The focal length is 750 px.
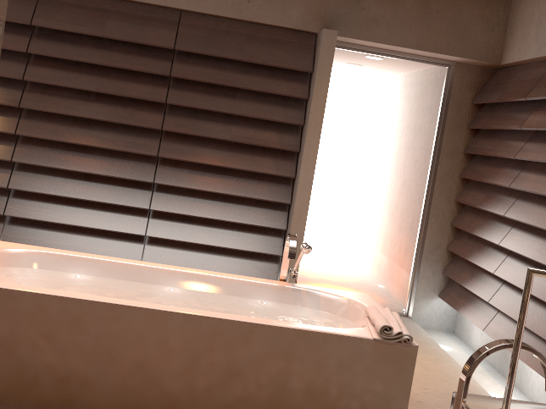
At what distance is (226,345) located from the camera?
9.72ft

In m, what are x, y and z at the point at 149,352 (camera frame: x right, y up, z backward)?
(-0.48, -0.58, -2.94)

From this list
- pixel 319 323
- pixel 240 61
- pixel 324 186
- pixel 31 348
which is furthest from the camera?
pixel 324 186

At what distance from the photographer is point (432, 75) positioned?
571 cm

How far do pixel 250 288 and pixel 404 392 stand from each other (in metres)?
1.02

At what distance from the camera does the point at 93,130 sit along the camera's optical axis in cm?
525

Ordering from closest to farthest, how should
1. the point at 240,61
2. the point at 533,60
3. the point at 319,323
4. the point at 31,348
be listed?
the point at 31,348 → the point at 319,323 → the point at 533,60 → the point at 240,61

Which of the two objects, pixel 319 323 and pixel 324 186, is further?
pixel 324 186

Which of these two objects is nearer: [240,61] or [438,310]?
[240,61]

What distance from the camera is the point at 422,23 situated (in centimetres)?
537

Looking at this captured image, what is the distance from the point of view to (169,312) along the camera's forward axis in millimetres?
2931

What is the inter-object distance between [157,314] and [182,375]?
26cm

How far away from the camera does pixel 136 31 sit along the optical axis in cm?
518

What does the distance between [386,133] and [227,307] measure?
269cm

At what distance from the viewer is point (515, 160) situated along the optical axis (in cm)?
499

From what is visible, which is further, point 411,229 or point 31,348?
point 411,229

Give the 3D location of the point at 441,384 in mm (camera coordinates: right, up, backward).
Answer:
(945, -1012, -4265)

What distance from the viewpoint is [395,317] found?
3268 mm

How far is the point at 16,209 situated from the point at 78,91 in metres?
0.93

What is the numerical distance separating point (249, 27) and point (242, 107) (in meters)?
0.58

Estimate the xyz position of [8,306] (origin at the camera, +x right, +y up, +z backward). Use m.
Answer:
(-1.01, -0.39, -2.88)

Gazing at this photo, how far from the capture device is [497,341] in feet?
4.20

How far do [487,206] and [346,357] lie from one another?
250cm
